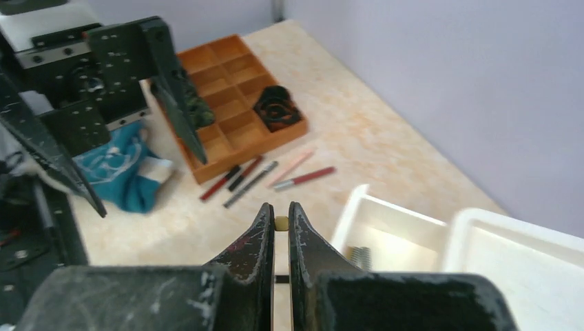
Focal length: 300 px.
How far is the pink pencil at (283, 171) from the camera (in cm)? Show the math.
Real size ~ 12.9 cm
Opposite edges: (266, 185), (313, 149)
Size in pixels = sqrt((313 - 266)**2 + (185 - 149)**2) = 59 px
Depth = focal length * real size / size in pixels = 300 * 12.9 / 59 = 65.6 cm
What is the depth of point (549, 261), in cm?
29.4
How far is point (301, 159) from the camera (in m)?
0.64
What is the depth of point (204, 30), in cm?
83.5
